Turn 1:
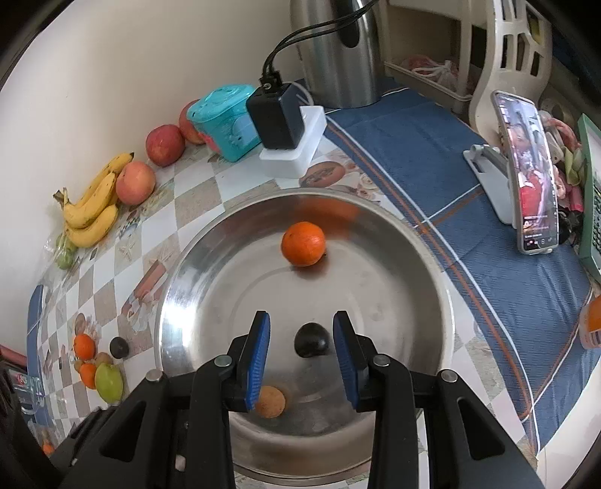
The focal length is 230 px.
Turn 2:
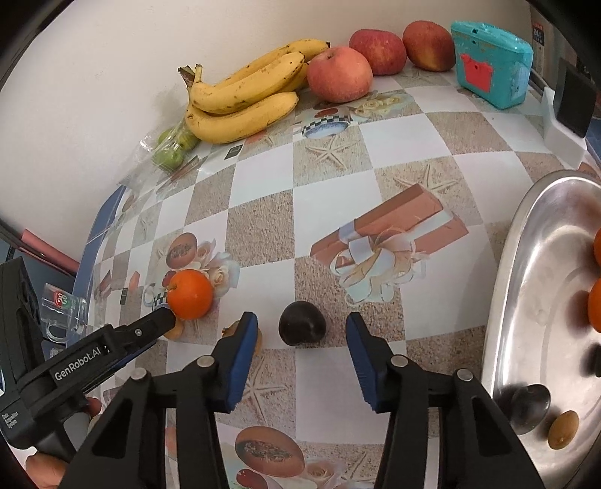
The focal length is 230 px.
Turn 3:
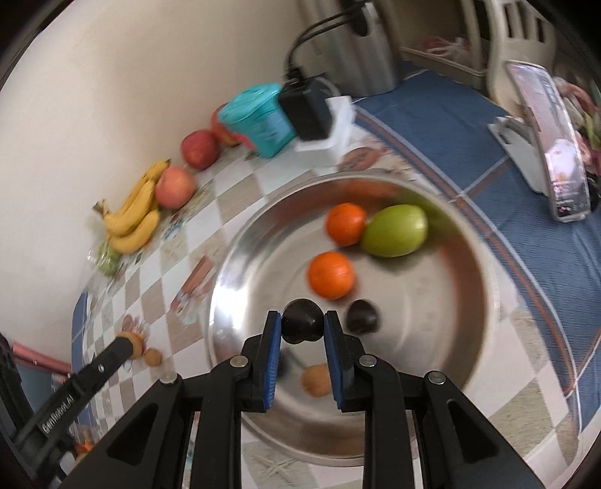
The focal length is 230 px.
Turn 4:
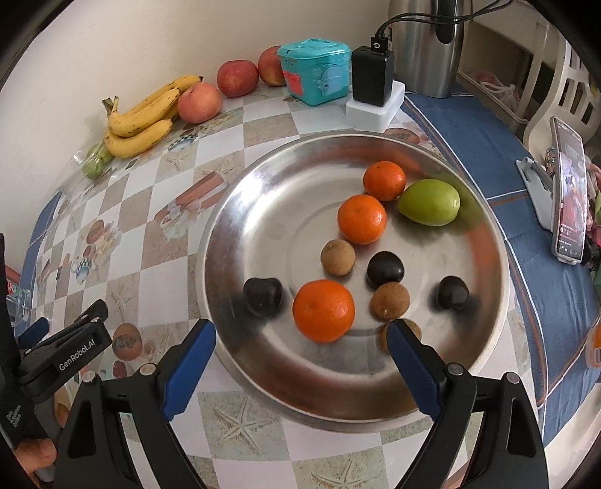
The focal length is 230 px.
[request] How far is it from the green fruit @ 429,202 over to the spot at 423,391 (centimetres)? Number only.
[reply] 13.5
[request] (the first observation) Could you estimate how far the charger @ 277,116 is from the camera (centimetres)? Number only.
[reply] 18.4
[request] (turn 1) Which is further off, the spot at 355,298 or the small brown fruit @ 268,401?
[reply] spot at 355,298
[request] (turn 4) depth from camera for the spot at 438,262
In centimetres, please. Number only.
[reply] 16.1
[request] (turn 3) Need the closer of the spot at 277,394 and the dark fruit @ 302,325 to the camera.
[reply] dark fruit @ 302,325
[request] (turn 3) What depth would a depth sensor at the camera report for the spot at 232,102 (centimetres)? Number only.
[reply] 24.9
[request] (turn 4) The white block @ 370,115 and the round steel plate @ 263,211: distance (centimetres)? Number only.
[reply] 16.1
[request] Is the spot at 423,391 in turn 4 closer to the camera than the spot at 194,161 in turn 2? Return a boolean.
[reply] true
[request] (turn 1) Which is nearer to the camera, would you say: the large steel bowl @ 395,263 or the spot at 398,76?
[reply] large steel bowl @ 395,263
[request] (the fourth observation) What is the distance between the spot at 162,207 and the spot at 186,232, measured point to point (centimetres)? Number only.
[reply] 6.2
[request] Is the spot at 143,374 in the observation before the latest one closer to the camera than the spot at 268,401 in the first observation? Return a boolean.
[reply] false
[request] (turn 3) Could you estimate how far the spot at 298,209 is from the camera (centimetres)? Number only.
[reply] 21.6
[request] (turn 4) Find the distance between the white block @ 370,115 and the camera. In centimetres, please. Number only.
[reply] 21.1
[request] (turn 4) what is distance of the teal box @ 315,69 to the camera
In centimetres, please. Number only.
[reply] 21.1
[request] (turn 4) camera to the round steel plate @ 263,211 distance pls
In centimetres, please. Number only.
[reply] 19.7
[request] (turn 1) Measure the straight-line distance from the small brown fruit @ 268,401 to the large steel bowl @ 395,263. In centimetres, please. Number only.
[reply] 13.8
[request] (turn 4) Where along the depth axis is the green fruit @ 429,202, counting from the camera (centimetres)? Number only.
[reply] 15.1
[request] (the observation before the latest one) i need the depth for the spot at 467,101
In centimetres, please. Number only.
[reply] 20.1
